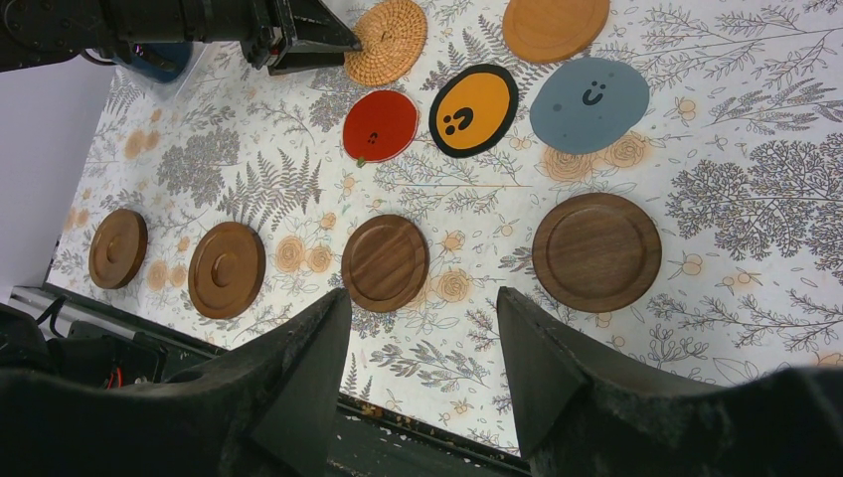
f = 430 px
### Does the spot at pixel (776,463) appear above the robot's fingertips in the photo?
no

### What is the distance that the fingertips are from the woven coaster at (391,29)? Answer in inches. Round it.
about 15 in

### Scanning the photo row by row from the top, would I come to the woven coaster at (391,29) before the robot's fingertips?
yes

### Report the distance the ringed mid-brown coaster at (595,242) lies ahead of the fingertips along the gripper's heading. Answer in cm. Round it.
about 12 cm

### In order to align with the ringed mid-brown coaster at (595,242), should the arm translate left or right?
right

